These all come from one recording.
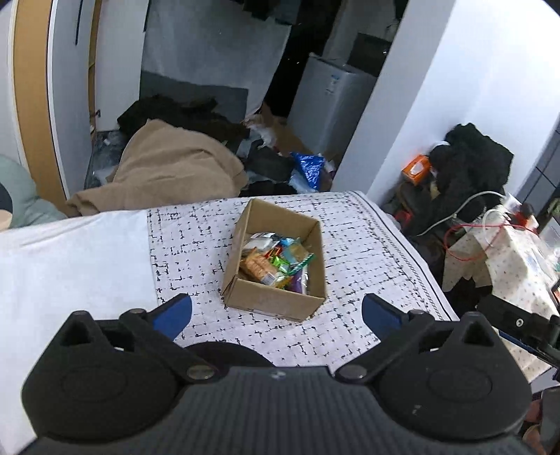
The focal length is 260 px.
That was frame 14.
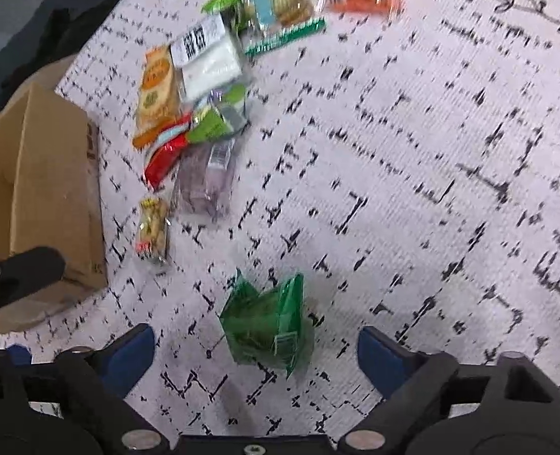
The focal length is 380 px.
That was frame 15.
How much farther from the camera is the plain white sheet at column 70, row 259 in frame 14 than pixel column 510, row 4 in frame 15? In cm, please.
22.3 centimeters
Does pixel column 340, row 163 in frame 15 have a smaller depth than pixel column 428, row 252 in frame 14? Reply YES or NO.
YES
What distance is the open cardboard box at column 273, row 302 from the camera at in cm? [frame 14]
~40.4 centimeters
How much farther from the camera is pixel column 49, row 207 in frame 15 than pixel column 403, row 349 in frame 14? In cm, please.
18.4 centimeters
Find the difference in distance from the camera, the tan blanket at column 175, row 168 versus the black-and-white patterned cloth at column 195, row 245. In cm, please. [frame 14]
~22.7 centimeters
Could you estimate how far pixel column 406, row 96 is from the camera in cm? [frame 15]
~19.4 centimeters
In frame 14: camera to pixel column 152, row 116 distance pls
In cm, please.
~128.5 centimeters
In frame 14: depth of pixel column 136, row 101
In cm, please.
~136.0 centimeters
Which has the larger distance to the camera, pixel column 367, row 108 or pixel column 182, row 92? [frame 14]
pixel column 182, row 92
